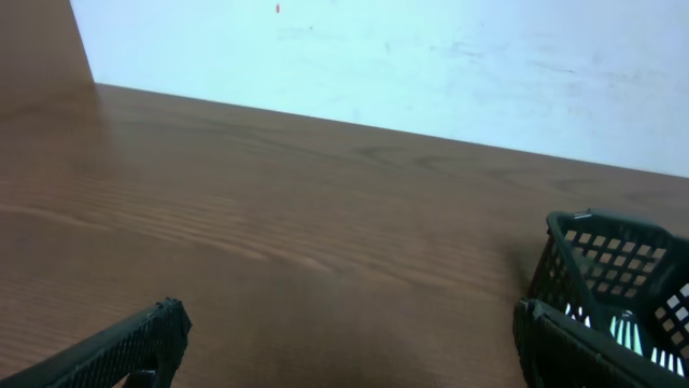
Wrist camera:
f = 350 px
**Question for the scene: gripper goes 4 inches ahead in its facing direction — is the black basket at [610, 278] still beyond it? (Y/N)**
Y

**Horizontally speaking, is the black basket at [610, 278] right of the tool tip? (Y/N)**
Y

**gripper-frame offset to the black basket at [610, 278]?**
9.4 inches right, 5.2 inches down, 7.0 inches forward

